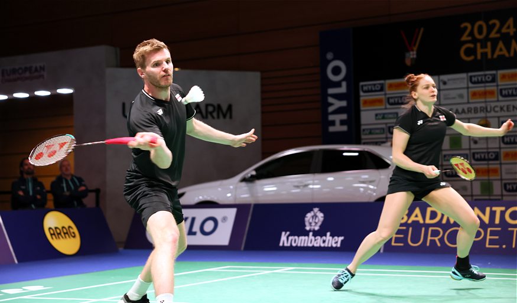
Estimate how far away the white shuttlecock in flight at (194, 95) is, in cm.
518.0
